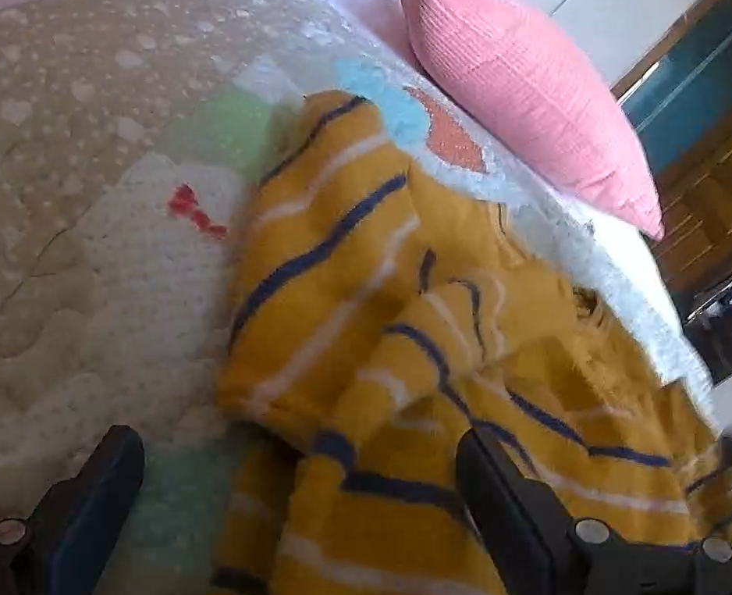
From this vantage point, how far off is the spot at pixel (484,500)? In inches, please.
Close to 3.8 in.
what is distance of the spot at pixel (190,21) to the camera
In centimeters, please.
I'd estimate 23.4 cm.
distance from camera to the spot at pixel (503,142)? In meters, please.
It's 0.522 m away.
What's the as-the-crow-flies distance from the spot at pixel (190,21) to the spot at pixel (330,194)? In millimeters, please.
Around 165 mm.
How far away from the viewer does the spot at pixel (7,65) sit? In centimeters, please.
That's 12.3 cm.
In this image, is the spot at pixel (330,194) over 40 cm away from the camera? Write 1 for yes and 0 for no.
0
